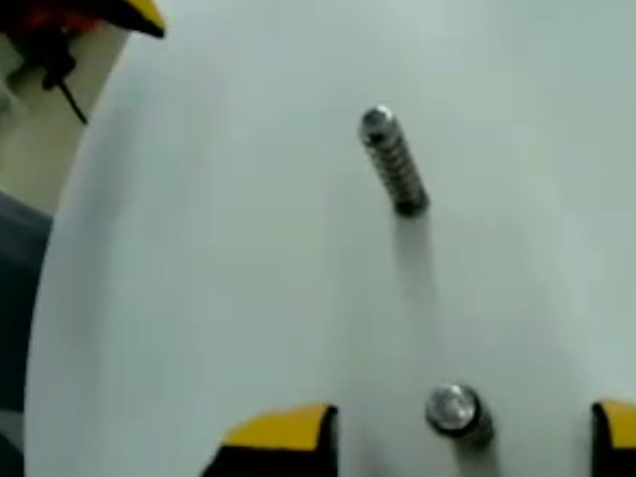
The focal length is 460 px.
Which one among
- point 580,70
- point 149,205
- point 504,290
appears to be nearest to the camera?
point 504,290

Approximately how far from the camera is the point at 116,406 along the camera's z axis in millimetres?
216

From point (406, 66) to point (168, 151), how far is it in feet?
0.534

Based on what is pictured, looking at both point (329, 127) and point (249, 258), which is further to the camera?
point (329, 127)

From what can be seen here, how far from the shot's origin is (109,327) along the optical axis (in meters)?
0.241

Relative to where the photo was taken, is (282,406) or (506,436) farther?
(282,406)

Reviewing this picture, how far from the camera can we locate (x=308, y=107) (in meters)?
0.260

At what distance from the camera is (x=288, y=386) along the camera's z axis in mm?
185

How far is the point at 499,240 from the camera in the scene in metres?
0.177

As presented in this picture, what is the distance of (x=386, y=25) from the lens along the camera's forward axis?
27.5 cm

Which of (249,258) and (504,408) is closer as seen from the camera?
(504,408)

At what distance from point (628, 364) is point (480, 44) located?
193 millimetres

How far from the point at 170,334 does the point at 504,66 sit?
22.5 cm

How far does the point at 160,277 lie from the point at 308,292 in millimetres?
93

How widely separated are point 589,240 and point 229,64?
0.880ft

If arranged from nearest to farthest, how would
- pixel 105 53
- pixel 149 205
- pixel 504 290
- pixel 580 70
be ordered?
pixel 504 290 < pixel 580 70 < pixel 149 205 < pixel 105 53

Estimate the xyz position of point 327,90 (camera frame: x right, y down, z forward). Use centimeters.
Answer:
(0.3, -8.6, 26.1)

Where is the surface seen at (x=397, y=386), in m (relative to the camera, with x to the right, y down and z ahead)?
(0.028, 0.057, 0.167)

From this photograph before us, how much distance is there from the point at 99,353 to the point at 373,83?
221 mm

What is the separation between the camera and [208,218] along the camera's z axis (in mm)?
247

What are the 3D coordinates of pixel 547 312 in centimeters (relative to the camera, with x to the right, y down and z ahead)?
(8.5, 3.0, 15.6)

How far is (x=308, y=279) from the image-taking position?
20.5 centimetres

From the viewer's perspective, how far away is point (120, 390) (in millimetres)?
219
